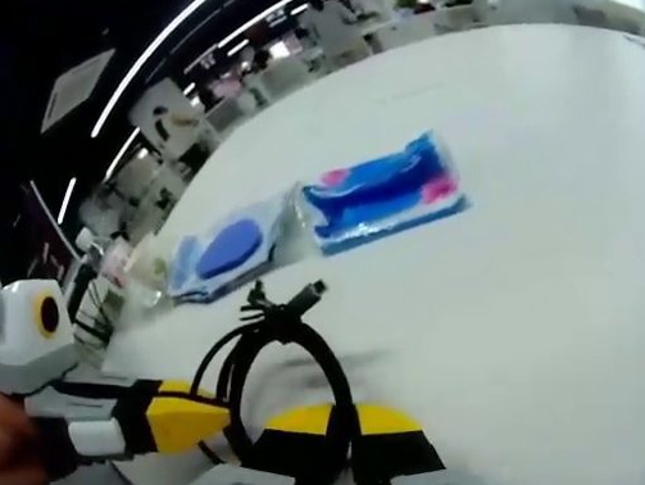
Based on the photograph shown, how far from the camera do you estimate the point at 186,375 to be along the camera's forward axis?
0.742ft

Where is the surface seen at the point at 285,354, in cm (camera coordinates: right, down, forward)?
(-2.8, 8.0, 18.2)

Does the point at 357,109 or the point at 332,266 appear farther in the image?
the point at 357,109

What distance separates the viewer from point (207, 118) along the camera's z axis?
8.238ft

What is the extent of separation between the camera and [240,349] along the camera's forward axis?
5.51 inches

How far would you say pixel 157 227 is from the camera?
3752 millimetres

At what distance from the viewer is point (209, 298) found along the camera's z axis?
282 millimetres

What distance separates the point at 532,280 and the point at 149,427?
22.5cm

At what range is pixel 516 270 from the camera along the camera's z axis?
13.1 centimetres

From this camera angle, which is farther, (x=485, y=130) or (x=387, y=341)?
(x=485, y=130)

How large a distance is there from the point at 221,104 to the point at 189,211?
2.495m

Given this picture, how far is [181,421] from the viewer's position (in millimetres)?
102

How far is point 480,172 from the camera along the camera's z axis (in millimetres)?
197

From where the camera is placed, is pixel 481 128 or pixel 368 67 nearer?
pixel 481 128

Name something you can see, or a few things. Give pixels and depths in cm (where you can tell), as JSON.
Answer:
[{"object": "cable", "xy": [286, 323]}, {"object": "blue oval lid", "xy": [222, 252], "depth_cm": 31.3}]

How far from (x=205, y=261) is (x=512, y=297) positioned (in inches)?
12.86

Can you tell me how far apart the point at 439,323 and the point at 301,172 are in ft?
0.938

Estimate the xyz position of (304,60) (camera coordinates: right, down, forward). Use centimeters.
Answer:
(-20.3, -185.2, 229.5)
